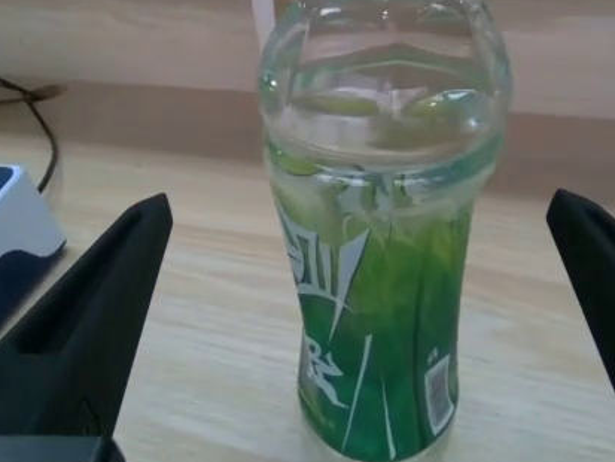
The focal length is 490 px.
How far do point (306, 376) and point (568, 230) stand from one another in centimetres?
12.0

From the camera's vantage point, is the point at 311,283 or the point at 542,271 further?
the point at 542,271

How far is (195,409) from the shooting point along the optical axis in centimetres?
24.9

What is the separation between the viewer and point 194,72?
0.55m

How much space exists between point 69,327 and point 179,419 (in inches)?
7.08

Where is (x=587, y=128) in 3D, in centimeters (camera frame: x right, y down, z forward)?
(24.1, -8.8, 40.8)

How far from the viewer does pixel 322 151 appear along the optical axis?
0.12 meters

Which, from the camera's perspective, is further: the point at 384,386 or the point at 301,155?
the point at 384,386

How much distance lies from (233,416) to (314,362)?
0.286 feet

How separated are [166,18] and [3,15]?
0.23m

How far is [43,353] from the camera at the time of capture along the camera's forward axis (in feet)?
0.26

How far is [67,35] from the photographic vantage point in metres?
0.57

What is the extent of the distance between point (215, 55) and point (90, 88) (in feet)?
0.59

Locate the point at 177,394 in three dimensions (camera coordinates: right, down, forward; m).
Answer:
(-0.067, 0.085, 0.257)

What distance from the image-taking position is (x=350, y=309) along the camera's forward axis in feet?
0.49

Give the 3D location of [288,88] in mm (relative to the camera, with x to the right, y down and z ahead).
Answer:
(-5, -35, 119)

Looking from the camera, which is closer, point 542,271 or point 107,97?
point 542,271

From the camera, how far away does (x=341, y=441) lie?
0.20m

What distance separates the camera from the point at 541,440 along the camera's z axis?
21.9cm

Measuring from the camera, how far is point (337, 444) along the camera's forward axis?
0.20 meters

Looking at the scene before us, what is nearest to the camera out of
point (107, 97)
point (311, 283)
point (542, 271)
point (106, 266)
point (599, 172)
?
point (106, 266)

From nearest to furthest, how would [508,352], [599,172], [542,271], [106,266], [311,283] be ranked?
[106,266], [311,283], [508,352], [542,271], [599,172]

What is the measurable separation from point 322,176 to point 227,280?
8.18 inches
